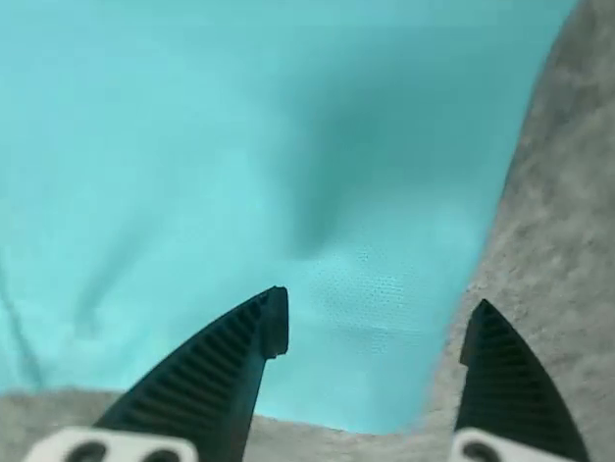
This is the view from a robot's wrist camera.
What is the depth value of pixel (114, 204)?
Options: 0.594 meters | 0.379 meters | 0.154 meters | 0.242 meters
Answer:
0.154 meters
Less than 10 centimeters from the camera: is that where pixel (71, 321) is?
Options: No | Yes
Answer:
No
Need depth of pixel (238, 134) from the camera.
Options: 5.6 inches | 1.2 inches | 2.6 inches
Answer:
5.6 inches
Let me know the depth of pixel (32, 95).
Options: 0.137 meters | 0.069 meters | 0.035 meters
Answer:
0.137 meters
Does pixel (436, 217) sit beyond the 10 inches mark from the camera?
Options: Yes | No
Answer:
No
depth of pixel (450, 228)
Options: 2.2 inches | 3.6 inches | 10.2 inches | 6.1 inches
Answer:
6.1 inches
